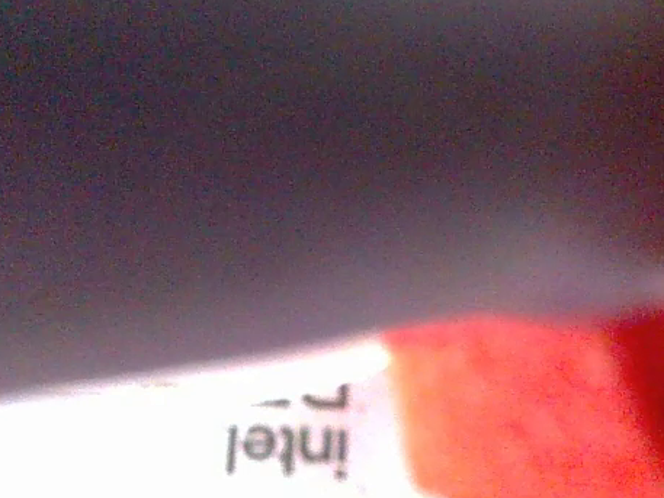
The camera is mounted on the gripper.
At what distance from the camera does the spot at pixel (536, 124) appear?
2.7cm

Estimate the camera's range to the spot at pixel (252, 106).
2.6cm

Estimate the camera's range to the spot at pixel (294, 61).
2.6cm

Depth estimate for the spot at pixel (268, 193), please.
2.7cm

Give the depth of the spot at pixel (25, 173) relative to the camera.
2.6cm

